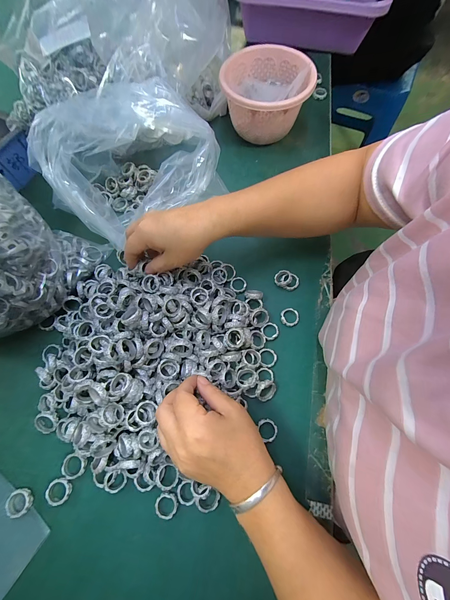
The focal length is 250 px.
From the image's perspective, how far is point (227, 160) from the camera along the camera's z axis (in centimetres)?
43.5

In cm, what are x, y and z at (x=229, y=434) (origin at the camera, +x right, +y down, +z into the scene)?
(0.4, 11.5, 21.2)

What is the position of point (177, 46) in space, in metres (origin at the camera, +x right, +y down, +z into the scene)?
(-0.064, -0.342, 0.332)

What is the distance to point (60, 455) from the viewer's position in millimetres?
286

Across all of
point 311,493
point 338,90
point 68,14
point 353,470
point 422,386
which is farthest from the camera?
point 338,90

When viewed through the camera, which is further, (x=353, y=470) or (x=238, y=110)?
(x=238, y=110)

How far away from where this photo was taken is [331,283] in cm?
35.6

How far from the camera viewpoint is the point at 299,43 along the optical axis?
533 mm

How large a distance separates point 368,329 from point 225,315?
0.533ft

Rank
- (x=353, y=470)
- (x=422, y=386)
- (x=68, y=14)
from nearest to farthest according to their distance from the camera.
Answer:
1. (x=422, y=386)
2. (x=353, y=470)
3. (x=68, y=14)

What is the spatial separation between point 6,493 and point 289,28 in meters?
0.89

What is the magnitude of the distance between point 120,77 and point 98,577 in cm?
60.7

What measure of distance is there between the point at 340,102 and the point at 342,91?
1.15 inches

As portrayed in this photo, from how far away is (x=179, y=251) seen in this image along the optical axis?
0.905ft

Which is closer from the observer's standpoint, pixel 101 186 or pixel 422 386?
pixel 422 386

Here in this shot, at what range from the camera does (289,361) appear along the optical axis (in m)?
0.32

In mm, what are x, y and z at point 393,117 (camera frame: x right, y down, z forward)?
(622, -672, 907)

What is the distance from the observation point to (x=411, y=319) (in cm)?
18.1

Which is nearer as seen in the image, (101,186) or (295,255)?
(295,255)

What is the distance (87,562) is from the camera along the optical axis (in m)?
0.25

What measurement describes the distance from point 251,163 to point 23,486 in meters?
0.55

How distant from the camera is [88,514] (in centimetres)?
26.6

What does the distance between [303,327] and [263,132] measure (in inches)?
13.34
